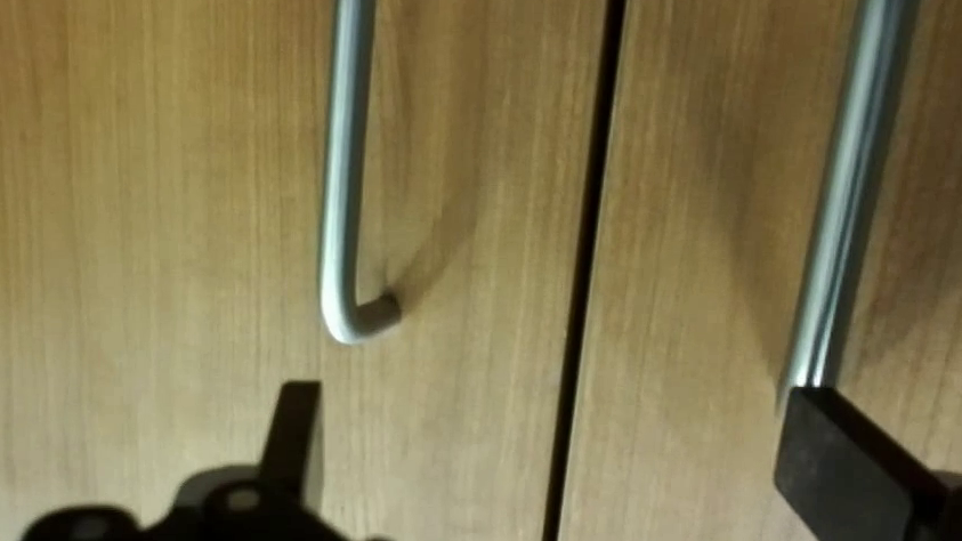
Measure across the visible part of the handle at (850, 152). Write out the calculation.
Physical size ≈ 1.0 cm
Edge pixels: (830, 148), (885, 159)
Apparent size = √((885 − 830)² + (159 − 148)²) = 56 px
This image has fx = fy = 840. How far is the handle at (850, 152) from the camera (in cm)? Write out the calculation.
Distance = focal length × physical size / apparent size = 840 × 1.0 / 56 = 15.0 cm
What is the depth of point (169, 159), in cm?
25.8
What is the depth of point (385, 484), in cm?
25.1
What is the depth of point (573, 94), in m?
0.206
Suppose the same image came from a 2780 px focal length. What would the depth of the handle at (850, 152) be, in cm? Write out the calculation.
Distance = focal length × physical size / apparent size = 2780 × 1.0 / 56 = 49.6 cm
